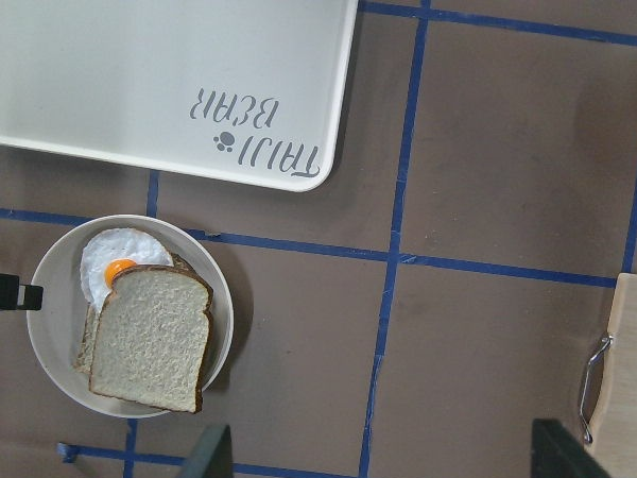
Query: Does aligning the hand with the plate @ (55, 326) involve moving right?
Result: no
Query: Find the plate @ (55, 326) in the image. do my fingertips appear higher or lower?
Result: lower
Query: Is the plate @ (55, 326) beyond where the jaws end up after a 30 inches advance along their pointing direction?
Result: no
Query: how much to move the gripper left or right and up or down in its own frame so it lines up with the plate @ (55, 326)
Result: left 11.6 inches / down 1.9 inches
